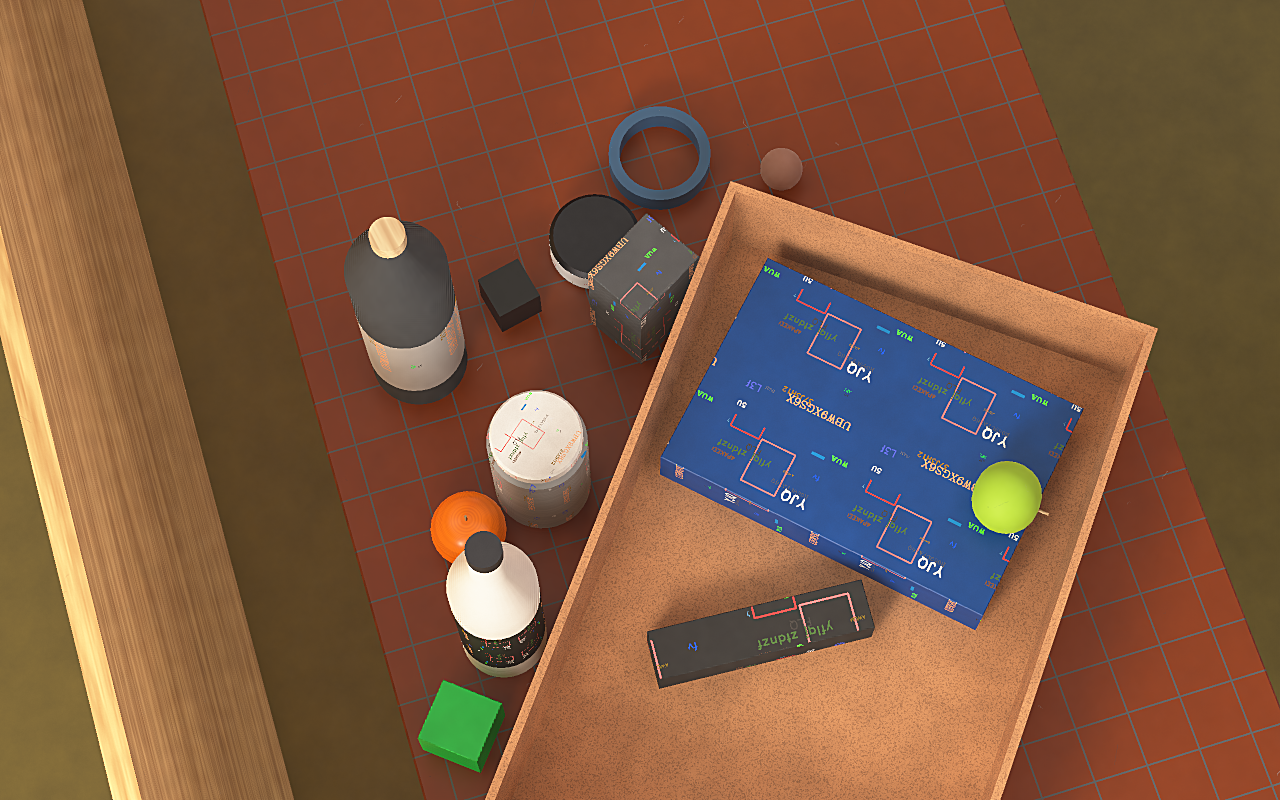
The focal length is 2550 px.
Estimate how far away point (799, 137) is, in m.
2.437
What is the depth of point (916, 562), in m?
2.245
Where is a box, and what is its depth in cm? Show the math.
Pixel: (760, 633)
Edge pixels: (652, 660), (868, 607)
Size in the image = √((868 - 652)² + (660 - 607)²) = 222 px
Actual size ≈ 19.6 cm
Depth = focal length × actual size / size in the image = 2550 × 19.6 / 222 = 225.1 cm
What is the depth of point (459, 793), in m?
2.242
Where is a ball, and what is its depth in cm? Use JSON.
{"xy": [781, 169], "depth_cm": 238.5}
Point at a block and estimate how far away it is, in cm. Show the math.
Pixel: (510, 295)
Edge pixels: (496, 270), (523, 320)
Size in the image = √((523 - 496)² + (320 - 270)²) = 57 px
Actual size ≈ 5.3 cm
Depth = focal length × actual size / size in the image = 2550 × 5.3 / 57 = 237.1 cm
